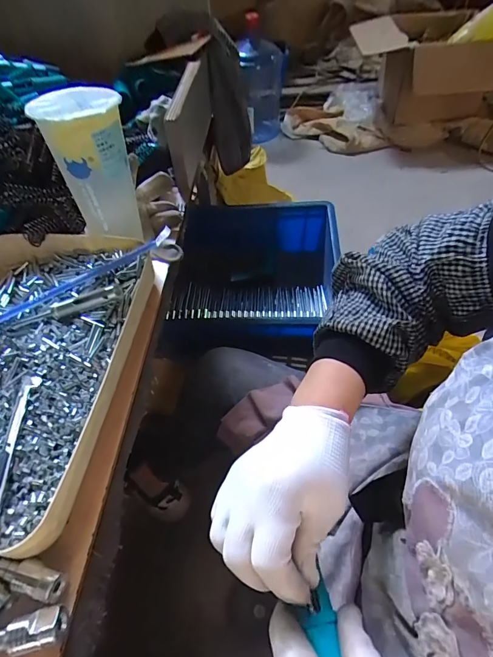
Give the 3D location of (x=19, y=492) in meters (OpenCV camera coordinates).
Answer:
(-0.169, 0.122, 0.273)

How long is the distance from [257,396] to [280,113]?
6.445 ft

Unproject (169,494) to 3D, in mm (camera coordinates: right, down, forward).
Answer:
(-165, 357, 788)

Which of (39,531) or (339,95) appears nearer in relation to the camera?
(39,531)

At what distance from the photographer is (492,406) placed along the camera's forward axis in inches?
8.59

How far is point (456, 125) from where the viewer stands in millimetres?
1592

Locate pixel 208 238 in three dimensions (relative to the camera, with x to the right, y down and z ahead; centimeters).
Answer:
(-8.2, -19.5, 79.7)

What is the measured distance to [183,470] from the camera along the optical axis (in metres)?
0.818

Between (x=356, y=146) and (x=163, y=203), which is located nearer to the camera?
(x=163, y=203)

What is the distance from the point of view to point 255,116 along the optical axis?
1970 millimetres

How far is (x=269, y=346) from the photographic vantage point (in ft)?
2.426

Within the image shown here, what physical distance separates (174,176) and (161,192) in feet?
0.308

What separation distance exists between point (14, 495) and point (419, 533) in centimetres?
28.9

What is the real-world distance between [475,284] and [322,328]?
0.126 meters

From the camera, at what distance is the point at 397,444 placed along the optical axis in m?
0.436

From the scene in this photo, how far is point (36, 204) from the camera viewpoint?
1.454 ft

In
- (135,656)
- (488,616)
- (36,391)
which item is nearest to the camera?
(488,616)

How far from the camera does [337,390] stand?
0.310 m

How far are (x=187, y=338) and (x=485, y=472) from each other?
0.560 m

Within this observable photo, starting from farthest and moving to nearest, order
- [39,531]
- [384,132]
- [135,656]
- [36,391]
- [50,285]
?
[384,132] → [135,656] → [50,285] → [36,391] → [39,531]

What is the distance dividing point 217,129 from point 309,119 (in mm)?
1262

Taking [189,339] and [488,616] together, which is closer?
[488,616]

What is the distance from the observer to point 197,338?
27.47 inches
